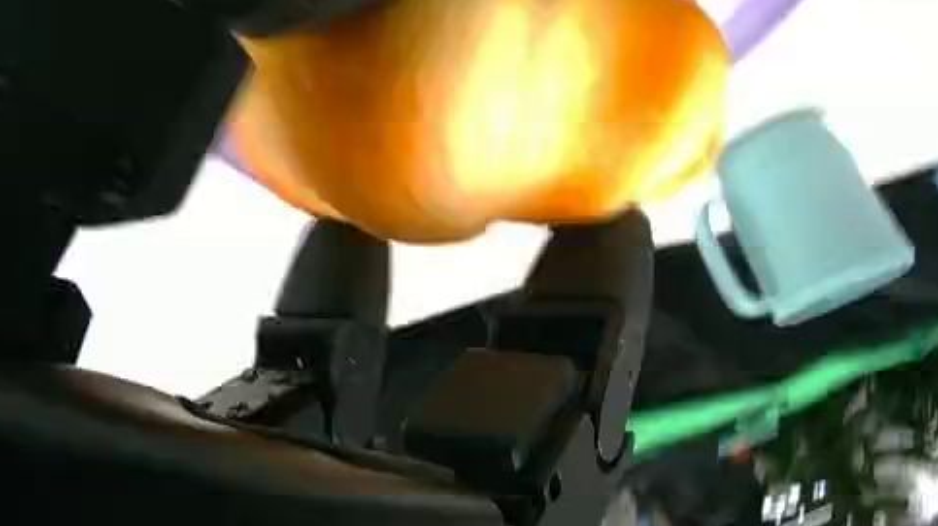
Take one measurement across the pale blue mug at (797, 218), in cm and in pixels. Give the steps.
Actual size ≈ 9.5 cm
Edge pixels: (709, 272), (863, 179)
Size in pixels = √((863 - 709)² + (272 - 179)²) = 180 px
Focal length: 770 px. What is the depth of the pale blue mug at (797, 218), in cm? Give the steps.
Distance from the camera = focal length × actual size / size in pixels = 770 × 9.5 / 180 = 40.6 cm
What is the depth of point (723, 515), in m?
3.232
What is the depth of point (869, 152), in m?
0.522
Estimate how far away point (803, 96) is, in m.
0.386
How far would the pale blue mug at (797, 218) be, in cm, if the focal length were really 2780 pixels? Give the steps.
Distance from the camera = focal length × actual size / size in pixels = 2780 × 9.5 / 180 = 146.7 cm
